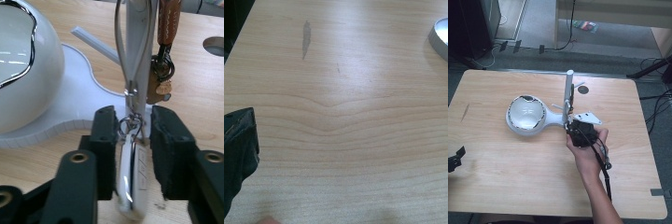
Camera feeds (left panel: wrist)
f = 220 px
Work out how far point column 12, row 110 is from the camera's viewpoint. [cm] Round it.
17 cm
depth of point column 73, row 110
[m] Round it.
0.24 m
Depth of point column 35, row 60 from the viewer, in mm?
168 mm
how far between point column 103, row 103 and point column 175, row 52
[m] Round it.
0.14 m
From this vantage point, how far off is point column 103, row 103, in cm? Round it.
24 cm
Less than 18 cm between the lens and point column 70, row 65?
No
